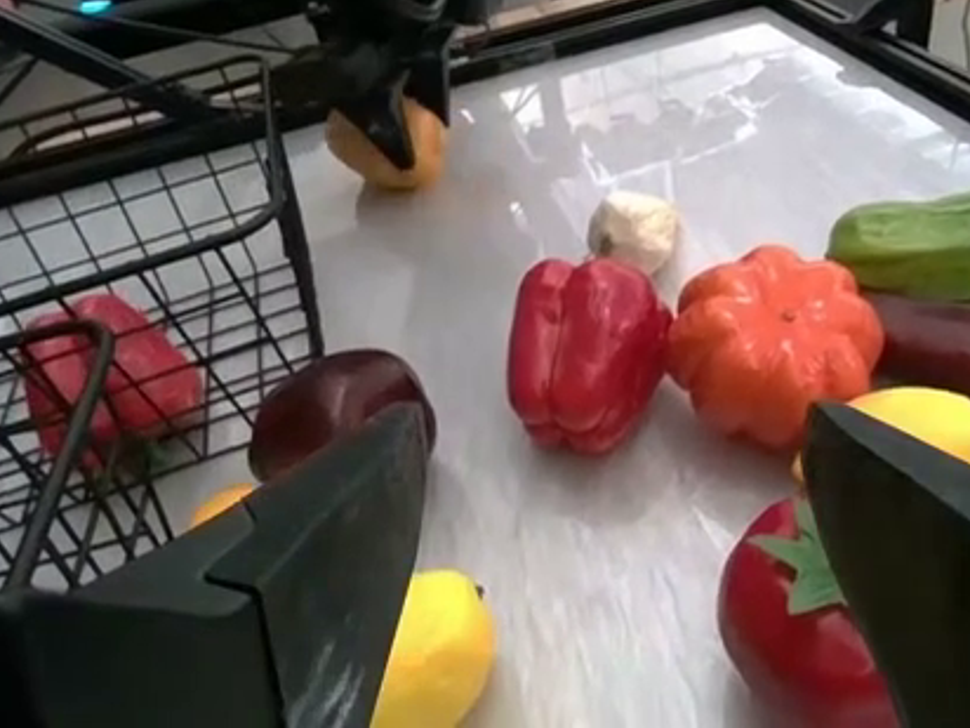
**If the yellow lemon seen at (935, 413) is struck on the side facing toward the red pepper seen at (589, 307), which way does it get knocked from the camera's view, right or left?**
right

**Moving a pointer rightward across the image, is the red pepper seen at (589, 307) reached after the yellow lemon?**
no

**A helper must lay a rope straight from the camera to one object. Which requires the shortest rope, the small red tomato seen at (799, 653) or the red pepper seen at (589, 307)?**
the small red tomato

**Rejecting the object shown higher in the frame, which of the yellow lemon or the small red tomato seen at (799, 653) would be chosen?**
the small red tomato

